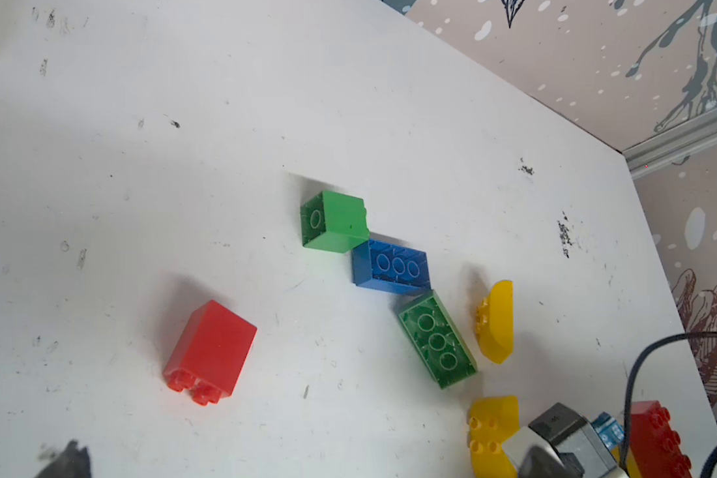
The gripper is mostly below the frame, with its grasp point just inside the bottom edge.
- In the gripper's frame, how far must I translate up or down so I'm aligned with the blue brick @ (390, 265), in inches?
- down by 3.8 inches
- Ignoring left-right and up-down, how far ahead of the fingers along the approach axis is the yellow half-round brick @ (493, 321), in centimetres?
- 23.6 centimetres
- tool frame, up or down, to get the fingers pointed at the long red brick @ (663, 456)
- down
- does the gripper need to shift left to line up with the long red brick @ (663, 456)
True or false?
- false
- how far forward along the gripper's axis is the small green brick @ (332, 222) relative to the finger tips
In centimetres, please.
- 21.5 centimetres
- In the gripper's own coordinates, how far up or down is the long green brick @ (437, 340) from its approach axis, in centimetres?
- down by 14.6 centimetres
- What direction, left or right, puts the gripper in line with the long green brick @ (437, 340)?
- right
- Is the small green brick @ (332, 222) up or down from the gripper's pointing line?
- down
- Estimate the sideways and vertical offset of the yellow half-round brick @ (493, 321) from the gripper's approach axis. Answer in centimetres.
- right by 16.4 centimetres, then down by 15.5 centimetres
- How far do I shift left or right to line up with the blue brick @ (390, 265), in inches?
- right by 2.8 inches
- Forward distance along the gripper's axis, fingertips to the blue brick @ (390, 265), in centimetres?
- 22.9 centimetres
